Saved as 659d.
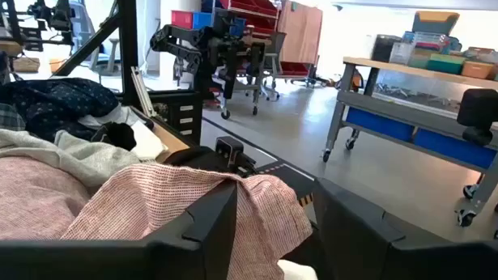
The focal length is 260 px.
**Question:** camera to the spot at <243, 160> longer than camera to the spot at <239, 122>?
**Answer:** no

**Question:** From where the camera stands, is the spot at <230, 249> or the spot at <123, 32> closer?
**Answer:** the spot at <230, 249>

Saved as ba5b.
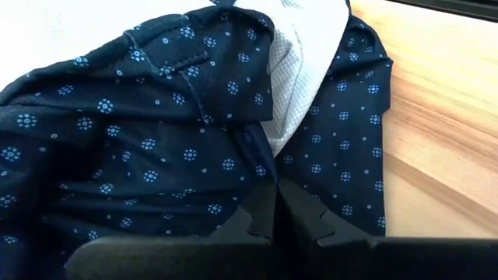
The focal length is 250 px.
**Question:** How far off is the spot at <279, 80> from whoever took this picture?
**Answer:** about 12.0 centimetres

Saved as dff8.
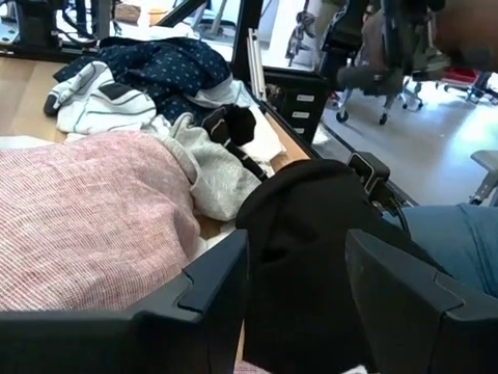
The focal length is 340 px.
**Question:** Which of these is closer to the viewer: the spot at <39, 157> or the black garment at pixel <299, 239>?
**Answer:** the spot at <39, 157>

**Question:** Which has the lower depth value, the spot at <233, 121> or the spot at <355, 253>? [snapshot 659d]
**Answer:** the spot at <355, 253>

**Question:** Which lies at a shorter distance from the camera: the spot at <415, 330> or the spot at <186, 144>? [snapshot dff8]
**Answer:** the spot at <415, 330>

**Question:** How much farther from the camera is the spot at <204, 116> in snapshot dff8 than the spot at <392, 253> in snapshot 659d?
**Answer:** 40.7 centimetres

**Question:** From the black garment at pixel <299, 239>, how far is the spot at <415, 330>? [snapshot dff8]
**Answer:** about 16.7 centimetres

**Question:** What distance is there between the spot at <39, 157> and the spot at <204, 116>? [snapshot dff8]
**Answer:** about 30.6 centimetres

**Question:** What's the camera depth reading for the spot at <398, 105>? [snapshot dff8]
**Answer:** about 396.2 centimetres

